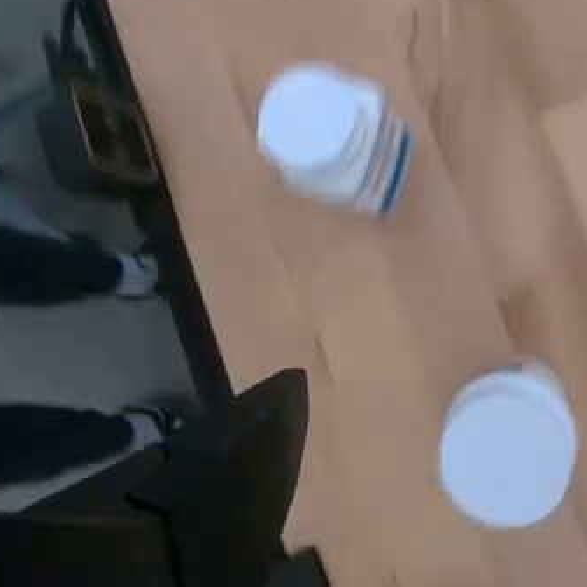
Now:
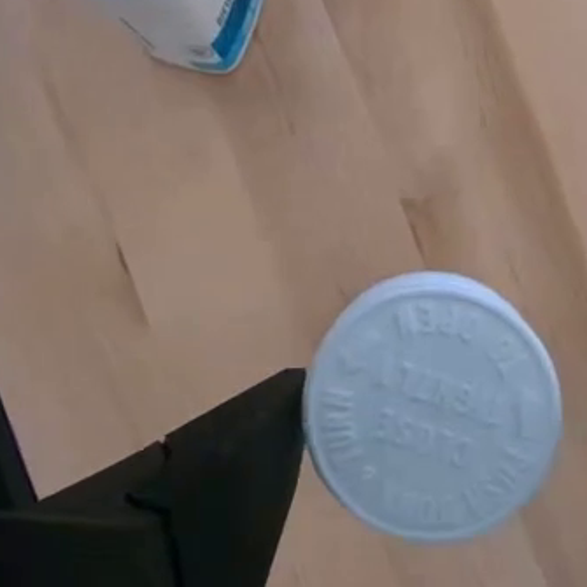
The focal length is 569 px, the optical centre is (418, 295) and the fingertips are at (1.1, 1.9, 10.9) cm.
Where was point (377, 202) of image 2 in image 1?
[481, 302]
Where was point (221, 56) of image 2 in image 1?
[382, 213]
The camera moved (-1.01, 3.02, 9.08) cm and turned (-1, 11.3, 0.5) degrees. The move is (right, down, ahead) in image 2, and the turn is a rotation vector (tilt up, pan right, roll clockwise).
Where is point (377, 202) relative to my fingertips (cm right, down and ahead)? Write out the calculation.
In image 1: (481, 302)
Lens distortion: small
With the camera's turn undone = (481, 302) rotated by (1, -11.3, -0.5) degrees = (368, 292)
Shift in y = 292 - 202 = 90 px
Pixels from centre = 292 - 295 = -3 px
Depth = (focal length * move down - pixels from centre * move ahead) / shift = (569 * 3.02 - (-3) * 9.08) / 90 = (1718.38 - (-27.24)) / 90 = 1745.62 / 90 = 19.4 cm
Right of the camera = (x - centre x) * depth / focal length = (377 - 418) * 19.4 / 569 = -1.4 cm
Down from the camera = (y - centre y) * depth / focal length = (202 - 295) * 19.4 / 569 = -3.2 cm
Offset = (right, down, depth) - fingertips = (-1.4, -3.2, 19.4) - (1.1, 1.9, 10.9) = (-2.5, -5.1, 8.5) cm
Would the fingertips close on that exact spot? no
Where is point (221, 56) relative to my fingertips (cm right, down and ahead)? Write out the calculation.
In image 1: (382, 213)
Lens distortion: small
With the camera's turn undone = (382, 213) rotated by (1, -11.3, -0.5) degrees = (265, 201)
Shift in y = 201 - 56 = 145 px
Pixels from centre = 201 - 295 = -94 px
Depth = (focal length * move down - pixels from centre * move ahead) / shift = (569 * 3.02 - (-94) * 9.08) / 145 = (1718.38 - (-853.52)) / 145 = 2571.9 / 145 = 17.7 cm
Right of the camera = (x - centre x) * depth / focal length = (221 - 418) * 17.7 / 569 = -6.1 cm
Down from the camera = (y - centre y) * depth / focal length = (56 - 295) * 17.7 / 569 = -7.4 cm
Offset = (right, down, depth) - fingertips = (-6.1, -7.4, 17.7) - (1.1, 1.9, 10.9) = (-7.2, -9.3, 6.8) cm
Would the fingertips close on that exact spot? no
